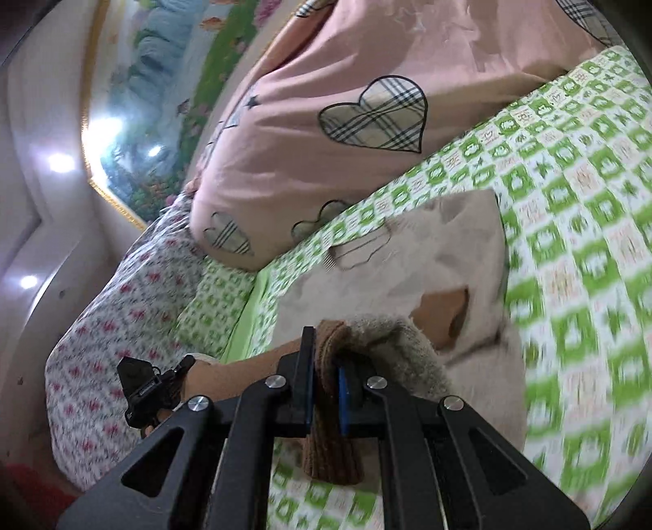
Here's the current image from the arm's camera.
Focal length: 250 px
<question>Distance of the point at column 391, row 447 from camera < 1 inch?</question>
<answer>No.</answer>
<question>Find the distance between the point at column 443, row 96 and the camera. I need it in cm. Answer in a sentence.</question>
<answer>In camera coordinates, the point at column 443, row 96 has a depth of 31.2 centimeters.</answer>
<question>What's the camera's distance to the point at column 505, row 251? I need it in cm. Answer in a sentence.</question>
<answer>Seen from the camera, the point at column 505, row 251 lies at a depth of 21.1 centimeters.</answer>
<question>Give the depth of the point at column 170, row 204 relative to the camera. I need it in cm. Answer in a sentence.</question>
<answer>Looking through the camera, the point at column 170, row 204 is about 114.6 centimeters away.</answer>
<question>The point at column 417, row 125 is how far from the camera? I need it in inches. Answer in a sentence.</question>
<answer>The range from the camera to the point at column 417, row 125 is 14.9 inches.</answer>
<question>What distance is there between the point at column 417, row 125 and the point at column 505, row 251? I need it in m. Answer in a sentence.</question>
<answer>The actual distance between the point at column 417, row 125 and the point at column 505, row 251 is close to 0.295 meters.</answer>
